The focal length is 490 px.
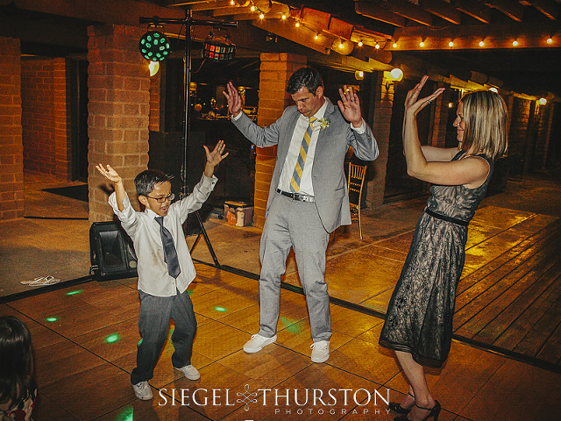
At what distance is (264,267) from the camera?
130 inches

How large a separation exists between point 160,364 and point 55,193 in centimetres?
645

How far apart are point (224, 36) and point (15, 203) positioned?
3.69m

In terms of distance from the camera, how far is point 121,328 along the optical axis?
3.58m

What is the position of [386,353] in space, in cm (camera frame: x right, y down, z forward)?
(75, 101, 345)

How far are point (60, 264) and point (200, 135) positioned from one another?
2462mm

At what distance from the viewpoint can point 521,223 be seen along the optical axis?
870 cm

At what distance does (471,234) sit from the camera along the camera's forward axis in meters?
7.49

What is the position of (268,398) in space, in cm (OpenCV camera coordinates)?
(-7, 109, 283)

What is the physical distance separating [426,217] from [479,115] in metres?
0.56

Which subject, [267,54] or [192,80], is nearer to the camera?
[267,54]

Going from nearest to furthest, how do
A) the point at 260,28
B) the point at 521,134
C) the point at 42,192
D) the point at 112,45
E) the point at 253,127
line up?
the point at 253,127, the point at 112,45, the point at 260,28, the point at 42,192, the point at 521,134

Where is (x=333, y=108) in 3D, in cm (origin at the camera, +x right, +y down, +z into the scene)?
(35, -67, 319)

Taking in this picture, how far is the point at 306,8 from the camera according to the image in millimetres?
5399

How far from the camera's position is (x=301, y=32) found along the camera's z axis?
6090 mm

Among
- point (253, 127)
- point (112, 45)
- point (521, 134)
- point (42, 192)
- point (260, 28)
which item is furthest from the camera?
point (521, 134)

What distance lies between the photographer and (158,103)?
27.4 ft

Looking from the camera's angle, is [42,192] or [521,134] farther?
[521,134]

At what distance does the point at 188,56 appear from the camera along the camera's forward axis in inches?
176

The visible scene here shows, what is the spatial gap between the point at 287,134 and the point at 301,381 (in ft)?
5.19

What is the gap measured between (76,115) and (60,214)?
3.34 metres

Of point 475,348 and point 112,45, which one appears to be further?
point 112,45

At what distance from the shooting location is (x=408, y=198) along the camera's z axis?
10.5 metres
